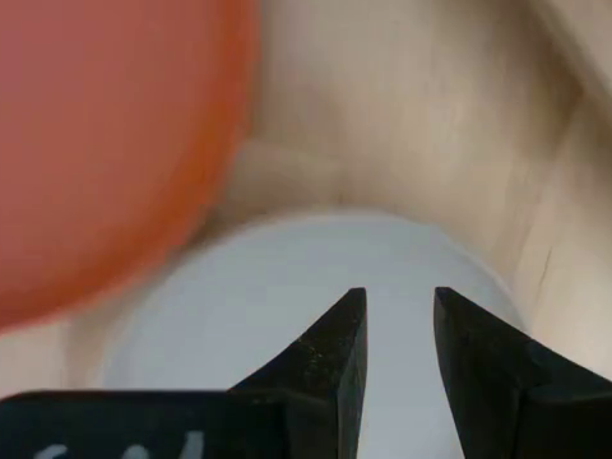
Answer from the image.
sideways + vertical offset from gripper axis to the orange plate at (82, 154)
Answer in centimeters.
left by 10.9 cm, up by 3.1 cm
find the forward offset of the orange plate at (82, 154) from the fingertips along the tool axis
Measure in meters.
about 0.046 m
